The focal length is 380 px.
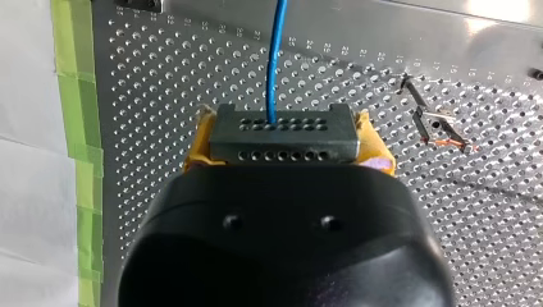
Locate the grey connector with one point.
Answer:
(282, 137)

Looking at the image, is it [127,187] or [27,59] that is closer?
[27,59]

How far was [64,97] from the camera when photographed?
0.500m

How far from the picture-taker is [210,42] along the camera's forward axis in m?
0.443

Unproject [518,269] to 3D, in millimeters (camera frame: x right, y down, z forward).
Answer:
(342, 155, 531)

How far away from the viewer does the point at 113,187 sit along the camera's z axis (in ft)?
1.828

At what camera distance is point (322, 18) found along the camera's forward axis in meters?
0.415

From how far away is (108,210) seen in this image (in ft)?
1.899

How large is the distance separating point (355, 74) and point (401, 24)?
0.070 meters

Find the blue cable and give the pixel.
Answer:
(275, 58)

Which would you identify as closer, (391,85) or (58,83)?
(391,85)

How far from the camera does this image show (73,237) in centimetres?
61.6

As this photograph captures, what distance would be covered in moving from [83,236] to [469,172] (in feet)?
1.858

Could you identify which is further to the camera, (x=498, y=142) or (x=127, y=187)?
(x=127, y=187)

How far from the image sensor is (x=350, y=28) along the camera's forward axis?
0.416m

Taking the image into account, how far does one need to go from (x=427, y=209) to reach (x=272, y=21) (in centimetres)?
31.0

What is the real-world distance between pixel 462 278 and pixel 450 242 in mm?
68

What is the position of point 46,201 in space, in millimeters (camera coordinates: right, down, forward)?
(-344, 67, 591)

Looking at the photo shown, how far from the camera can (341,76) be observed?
441 millimetres

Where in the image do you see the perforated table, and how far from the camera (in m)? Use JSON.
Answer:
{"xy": [160, 96], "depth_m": 0.482}
